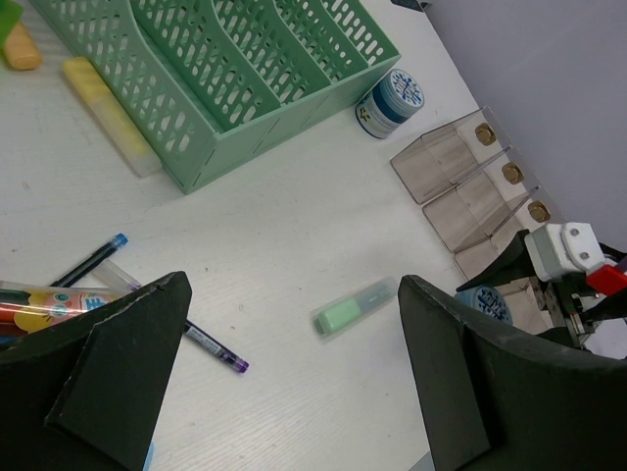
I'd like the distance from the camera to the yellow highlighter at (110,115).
Estimated at 13.1 inches.

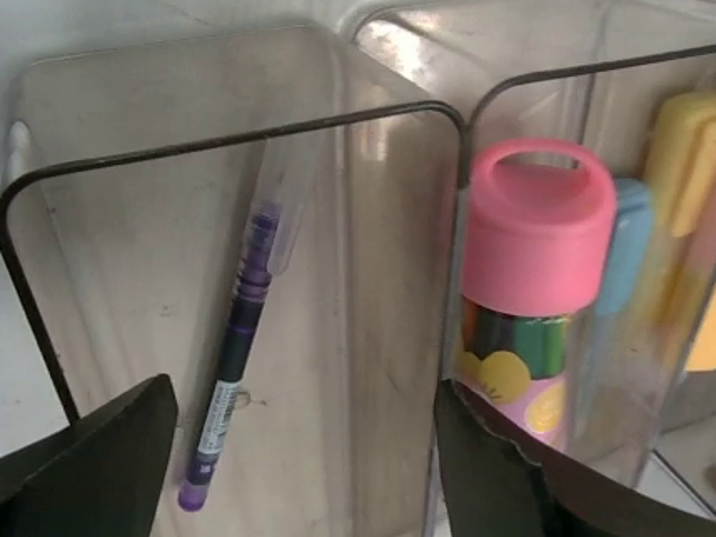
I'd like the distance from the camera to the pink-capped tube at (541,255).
Estimated at 6.6 inches.

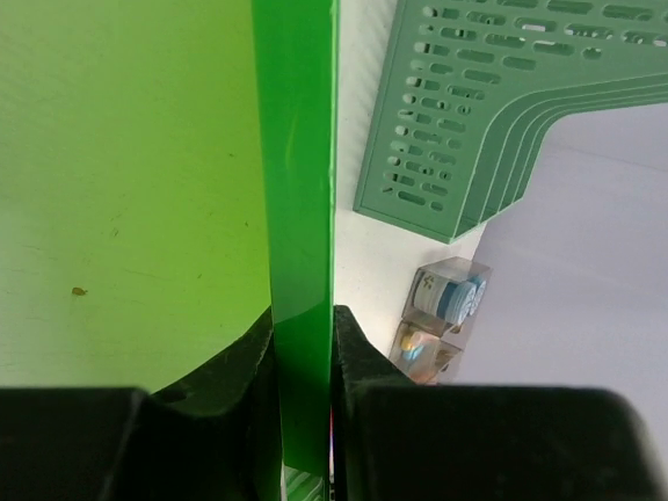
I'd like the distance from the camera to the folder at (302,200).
Estimated at 3.2 inches.

